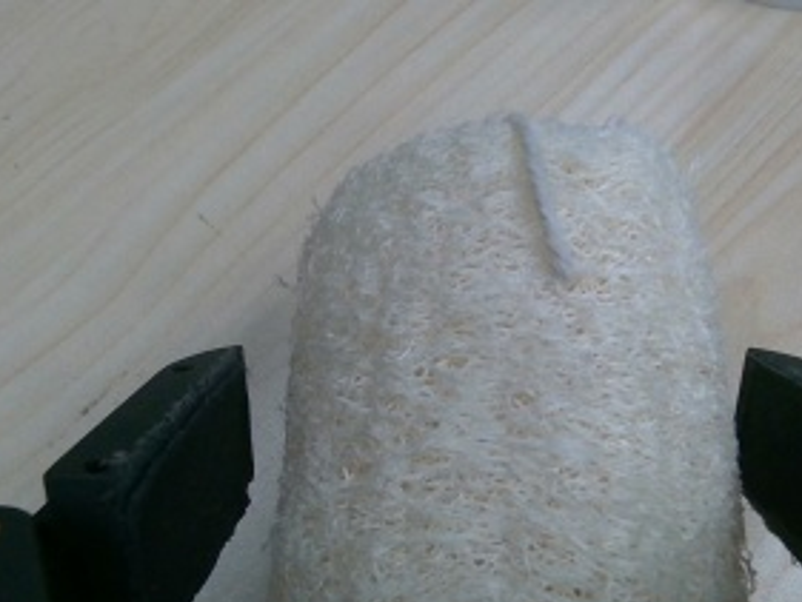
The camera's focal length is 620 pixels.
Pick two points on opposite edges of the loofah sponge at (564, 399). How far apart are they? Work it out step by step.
Real span ≈ 5.4 cm
Endpoints: (289, 399), (723, 399)
Span in pixels = 723 - 289 = 434 px
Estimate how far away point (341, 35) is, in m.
0.163
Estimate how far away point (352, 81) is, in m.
0.158
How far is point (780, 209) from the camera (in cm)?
14.1
